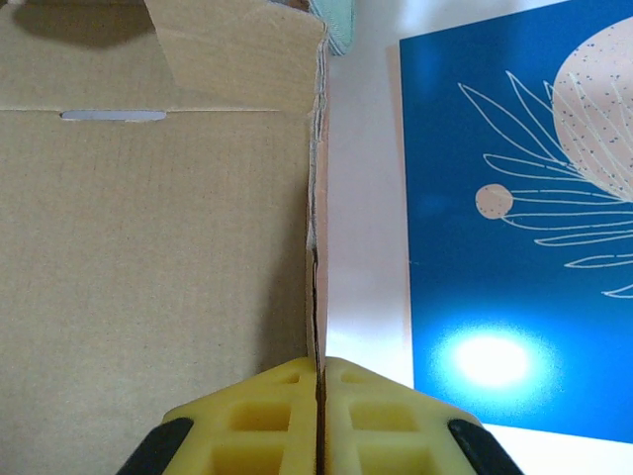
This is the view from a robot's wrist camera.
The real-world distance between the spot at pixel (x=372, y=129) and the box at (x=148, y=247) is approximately 34 centimeters.
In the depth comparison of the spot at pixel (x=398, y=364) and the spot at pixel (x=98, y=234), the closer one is the spot at pixel (x=98, y=234).
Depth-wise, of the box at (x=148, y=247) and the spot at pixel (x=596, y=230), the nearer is the box at (x=148, y=247).
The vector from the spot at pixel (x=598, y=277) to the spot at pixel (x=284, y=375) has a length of 39 centimeters.
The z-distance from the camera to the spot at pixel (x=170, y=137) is 17 centimeters.
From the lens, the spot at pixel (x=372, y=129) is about 45 centimeters away.
